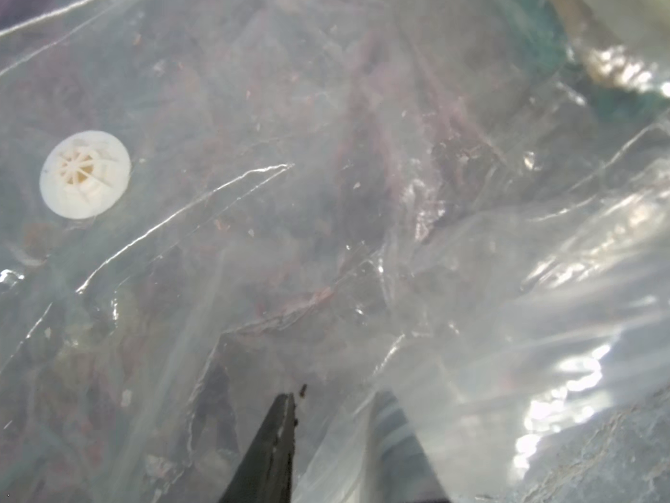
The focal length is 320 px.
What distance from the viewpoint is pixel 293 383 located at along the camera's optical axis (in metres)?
0.18

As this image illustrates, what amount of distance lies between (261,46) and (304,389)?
207mm

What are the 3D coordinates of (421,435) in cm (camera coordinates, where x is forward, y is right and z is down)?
(17.5, 4.5, 9.0)

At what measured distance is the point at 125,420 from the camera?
171 millimetres

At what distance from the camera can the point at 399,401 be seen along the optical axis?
0.18 m

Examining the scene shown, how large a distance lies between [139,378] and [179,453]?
42mm

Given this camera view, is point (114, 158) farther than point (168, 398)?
Yes

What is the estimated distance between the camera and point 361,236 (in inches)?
7.51

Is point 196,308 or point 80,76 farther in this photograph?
point 80,76

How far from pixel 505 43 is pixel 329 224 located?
0.17 meters

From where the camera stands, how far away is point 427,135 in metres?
0.20

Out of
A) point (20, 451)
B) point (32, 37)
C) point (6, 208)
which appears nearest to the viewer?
point (20, 451)

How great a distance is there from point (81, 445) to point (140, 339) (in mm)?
55

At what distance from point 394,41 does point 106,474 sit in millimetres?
293

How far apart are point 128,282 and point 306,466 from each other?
0.445 ft

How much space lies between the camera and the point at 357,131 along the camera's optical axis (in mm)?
202

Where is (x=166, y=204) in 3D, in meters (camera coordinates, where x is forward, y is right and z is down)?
(0.191, -0.103, -0.027)

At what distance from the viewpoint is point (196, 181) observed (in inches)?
7.65

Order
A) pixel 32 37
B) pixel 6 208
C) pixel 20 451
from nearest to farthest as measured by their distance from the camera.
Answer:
pixel 20 451 < pixel 6 208 < pixel 32 37

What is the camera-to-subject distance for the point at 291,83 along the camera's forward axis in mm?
208

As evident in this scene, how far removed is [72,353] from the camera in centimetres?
17.6

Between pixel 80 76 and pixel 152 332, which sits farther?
pixel 80 76

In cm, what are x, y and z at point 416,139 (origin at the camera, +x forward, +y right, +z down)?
(20.2, 5.1, -6.7)
